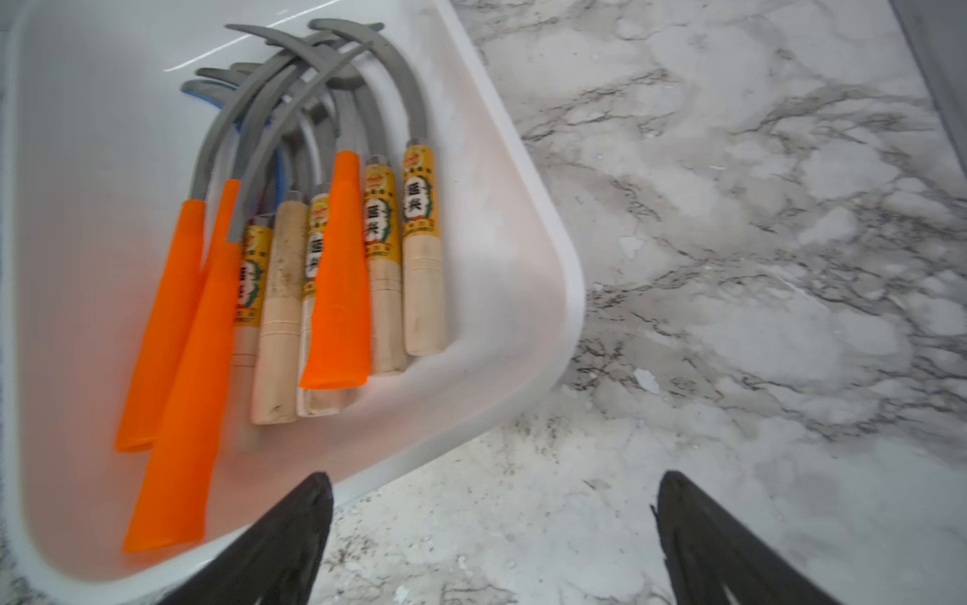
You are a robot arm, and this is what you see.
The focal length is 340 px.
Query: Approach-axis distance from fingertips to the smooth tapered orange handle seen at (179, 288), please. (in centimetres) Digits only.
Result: 11.2
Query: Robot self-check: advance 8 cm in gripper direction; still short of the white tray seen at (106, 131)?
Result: yes
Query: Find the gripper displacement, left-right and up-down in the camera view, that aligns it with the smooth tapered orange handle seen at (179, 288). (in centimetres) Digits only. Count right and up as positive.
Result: (-17.7, +0.7)
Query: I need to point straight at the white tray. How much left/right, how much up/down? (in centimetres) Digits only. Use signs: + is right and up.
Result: (-26.3, +8.1)
